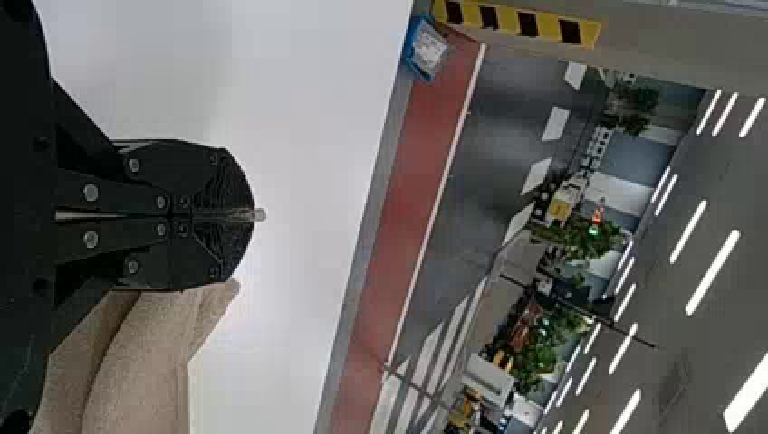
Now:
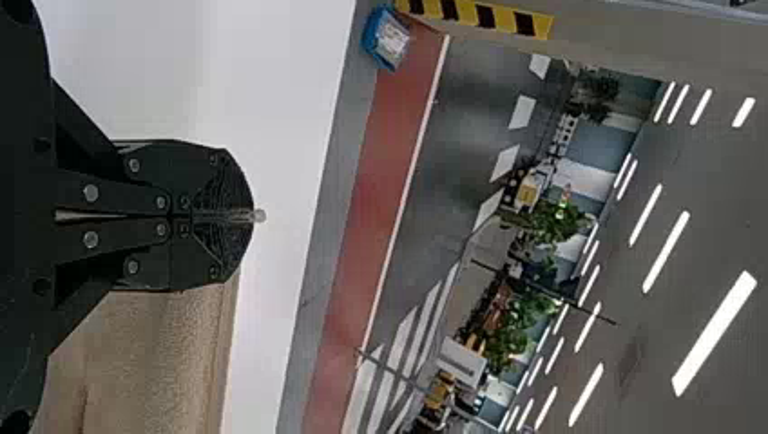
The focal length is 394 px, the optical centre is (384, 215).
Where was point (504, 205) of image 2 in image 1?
[535, 219]
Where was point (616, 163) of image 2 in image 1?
[654, 177]
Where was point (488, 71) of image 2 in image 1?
[522, 81]
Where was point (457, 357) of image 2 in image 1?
[483, 374]
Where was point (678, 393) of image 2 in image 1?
[731, 428]
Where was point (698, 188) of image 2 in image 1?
[749, 206]
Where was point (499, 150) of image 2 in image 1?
[530, 163]
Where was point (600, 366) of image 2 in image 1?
[637, 392]
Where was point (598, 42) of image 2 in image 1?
[651, 50]
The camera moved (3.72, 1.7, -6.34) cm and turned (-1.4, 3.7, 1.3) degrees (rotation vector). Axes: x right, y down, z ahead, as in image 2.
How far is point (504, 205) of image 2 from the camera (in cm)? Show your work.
Match in image 1: (535, 219)
Lens distortion: small
With the camera's turn undone = (535, 219) rotated by (1.4, -3.7, -1.3) degrees = (506, 206)
Disparity in x = 506 - 504 = 2 px, too small to triangulate
Depth ~ 887.5 cm
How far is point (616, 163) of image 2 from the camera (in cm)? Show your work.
Match in image 1: (654, 177)
Lens distortion: small
With the camera's turn undone = (654, 177) rotated by (1.4, -3.7, -1.3) degrees = (618, 163)
Disparity in x = 618 - 616 = 2 px, too small to triangulate
Depth ~ 1374.9 cm
